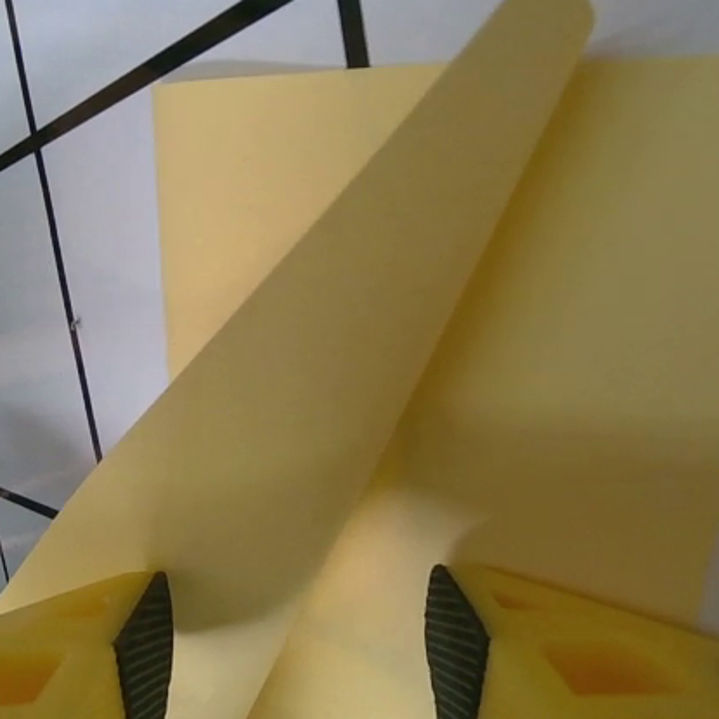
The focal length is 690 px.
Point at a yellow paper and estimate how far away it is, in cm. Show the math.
Location: (229, 491)
Endpoints: (172, 591), (589, 7)
Size in pixels = sqrt((589 - 172)**2 + (591 - 7)**2) = 718 px
Real size ~ 8.4 cm
Depth = focal length * real size / size in pixels = 690 * 8.4 / 718 = 8.1 cm
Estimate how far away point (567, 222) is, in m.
0.073
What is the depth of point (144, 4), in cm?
11.9
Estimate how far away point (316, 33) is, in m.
0.092
